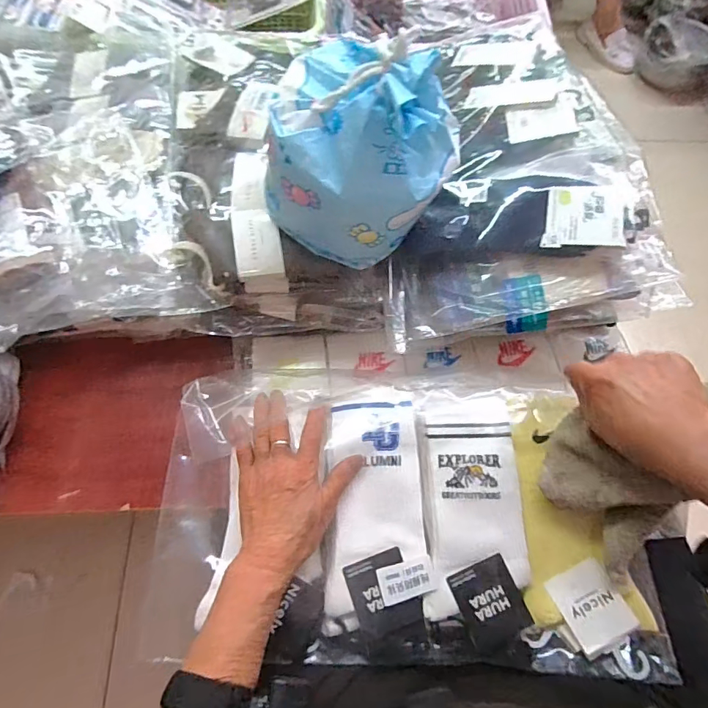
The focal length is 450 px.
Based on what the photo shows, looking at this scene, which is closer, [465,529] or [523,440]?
[465,529]

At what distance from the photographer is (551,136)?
1.660 feet

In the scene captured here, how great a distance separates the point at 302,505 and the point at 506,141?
1.461 ft

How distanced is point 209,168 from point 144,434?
11.69 inches

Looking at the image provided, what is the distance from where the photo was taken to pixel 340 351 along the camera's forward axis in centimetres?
52.1

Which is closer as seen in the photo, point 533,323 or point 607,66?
point 533,323

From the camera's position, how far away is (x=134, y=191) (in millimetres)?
482

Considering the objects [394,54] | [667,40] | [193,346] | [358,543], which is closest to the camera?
[394,54]

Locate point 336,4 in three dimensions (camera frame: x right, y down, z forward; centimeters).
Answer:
(-2.7, -55.7, 72.3)

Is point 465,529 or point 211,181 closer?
point 465,529

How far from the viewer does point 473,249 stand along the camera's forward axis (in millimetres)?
491

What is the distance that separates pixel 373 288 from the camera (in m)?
0.49

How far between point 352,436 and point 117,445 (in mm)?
260

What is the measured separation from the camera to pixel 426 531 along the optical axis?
41.6 centimetres

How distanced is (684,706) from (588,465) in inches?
7.31

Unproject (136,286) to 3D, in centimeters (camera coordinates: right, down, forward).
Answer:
(-21.5, -6.7, 45.0)

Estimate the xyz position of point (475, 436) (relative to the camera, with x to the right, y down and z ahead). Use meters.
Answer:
(0.117, 0.080, 0.440)

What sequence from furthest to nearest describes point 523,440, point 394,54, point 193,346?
point 193,346 → point 523,440 → point 394,54

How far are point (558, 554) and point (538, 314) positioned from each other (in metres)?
0.23

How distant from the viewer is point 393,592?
395mm

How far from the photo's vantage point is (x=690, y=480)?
0.31 m

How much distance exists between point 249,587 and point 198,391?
181 millimetres

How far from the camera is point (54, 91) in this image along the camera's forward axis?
59.5 cm
